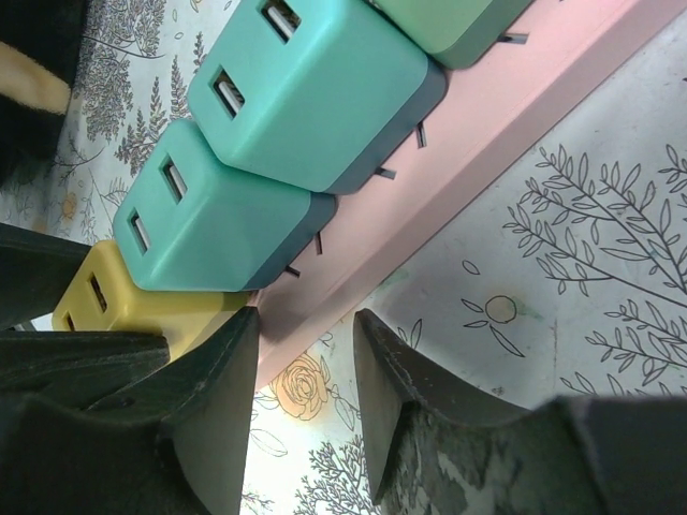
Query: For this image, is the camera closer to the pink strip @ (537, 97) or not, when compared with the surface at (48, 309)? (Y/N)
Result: Y
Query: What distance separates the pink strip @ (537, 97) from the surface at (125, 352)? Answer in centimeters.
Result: about 11.5 cm
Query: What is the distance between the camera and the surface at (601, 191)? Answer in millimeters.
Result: about 122 mm
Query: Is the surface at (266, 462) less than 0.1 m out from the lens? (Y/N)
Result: N
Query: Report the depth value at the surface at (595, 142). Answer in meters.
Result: about 0.123 m
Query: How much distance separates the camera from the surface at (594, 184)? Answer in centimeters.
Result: about 12.2 cm
